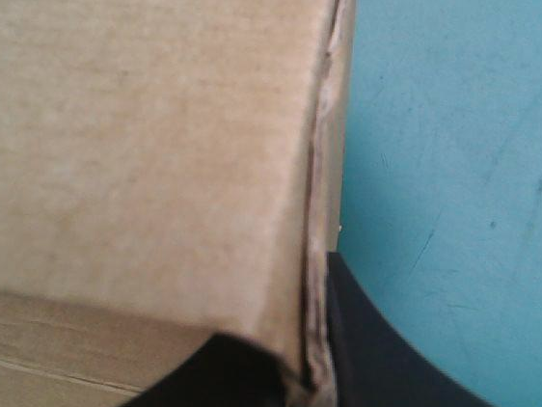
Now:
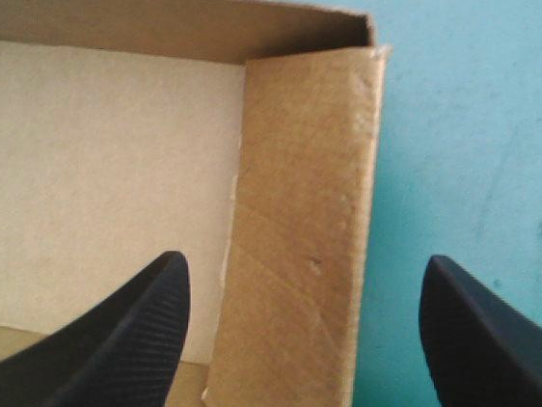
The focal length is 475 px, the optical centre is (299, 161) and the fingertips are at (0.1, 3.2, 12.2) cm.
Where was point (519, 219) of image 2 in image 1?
[523, 174]
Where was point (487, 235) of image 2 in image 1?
[493, 183]
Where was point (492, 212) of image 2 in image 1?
[501, 164]
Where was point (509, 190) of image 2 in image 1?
[519, 148]
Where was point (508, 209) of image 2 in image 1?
[515, 164]
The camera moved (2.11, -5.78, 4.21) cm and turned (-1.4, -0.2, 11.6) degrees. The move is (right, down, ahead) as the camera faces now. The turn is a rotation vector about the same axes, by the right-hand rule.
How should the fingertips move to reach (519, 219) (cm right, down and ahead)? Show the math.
Same point in image 1: (523, 174)
Lens distortion: small
Without the rotation = (523, 174) rotated by (1.4, 0.2, -11.6) degrees = (522, 117)
Shift in y = 117 - 219 = -102 px
Pixels from centre = 117 - 161 = -44 px
Depth = (focal length * move down - pixels from centre * move ahead) / shift = (475 * (-5.78) - (-44) * 4.21) / (-102) = (-2745.5 - (-185.24)) / (-102) = -2560.26 / (-102) = 25.1 cm
Right of the camera = (x - centre x) * depth / focal length = (519 - 299) * 25.1 / 475 = 11.6 cm
Down from the camera = (y - centre y) * depth / focal length = (219 - 161) * 25.1 / 475 = 3.1 cm
Offset = (right, down, depth) - fingertips = (11.6, 3.1, 25.1) - (0.1, 3.2, 12.2) = (11.5, -0.1, 12.9) cm
Is that point where the fingertips would close? no
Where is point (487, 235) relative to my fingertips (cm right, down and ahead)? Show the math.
Same point in image 1: (493, 183)
Lens distortion: small
Without the rotation = (493, 183) rotated by (1.4, 0.2, -11.6) degrees = (494, 132)
Shift in y = 132 - 235 = -103 px
Pixels from centre = 132 - 161 = -29 px
Depth = (focal length * move down - pixels from centre * move ahead) / shift = (475 * (-5.78) - (-29) * 4.21) / (-103) = (-2745.5 - (-122.09)) / (-103) = -2623.41 / (-103) = 25.5 cm
Right of the camera = (x - centre x) * depth / focal length = (487 - 299) * 25.5 / 475 = 10.1 cm
Down from the camera = (y - centre y) * depth / focal length = (235 - 161) * 25.5 / 475 = 4.0 cm
Offset = (right, down, depth) - fingertips = (10.1, 4.0, 25.5) - (0.1, 3.2, 12.2) = (10.0, 0.8, 13.3) cm
Is that point where the fingertips would close? no
